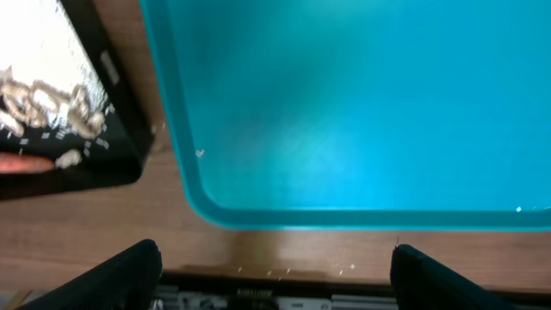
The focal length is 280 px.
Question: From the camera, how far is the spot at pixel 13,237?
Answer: 34.5 cm

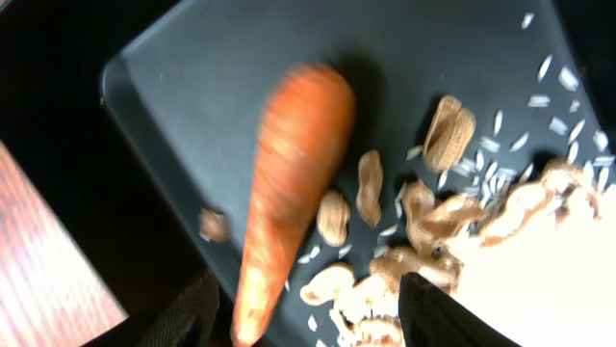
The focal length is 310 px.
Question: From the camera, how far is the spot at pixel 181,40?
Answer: 12.8 cm

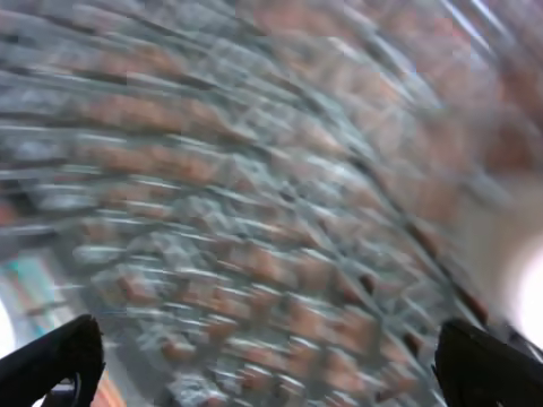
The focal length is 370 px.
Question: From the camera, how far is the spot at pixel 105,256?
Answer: 36.3 cm

